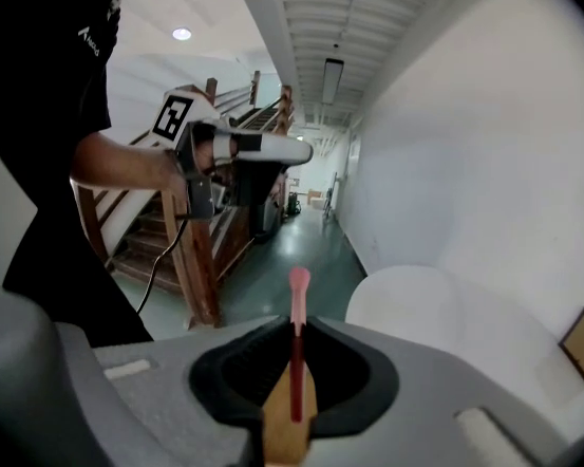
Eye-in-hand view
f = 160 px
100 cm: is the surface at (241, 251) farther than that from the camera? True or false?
True.
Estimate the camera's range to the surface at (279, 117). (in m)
2.268 m.
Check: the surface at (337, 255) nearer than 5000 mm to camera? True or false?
True.
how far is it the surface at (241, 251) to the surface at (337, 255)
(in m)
1.322 m.
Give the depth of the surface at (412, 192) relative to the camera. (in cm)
97.3 cm.
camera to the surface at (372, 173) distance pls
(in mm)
1895 mm.
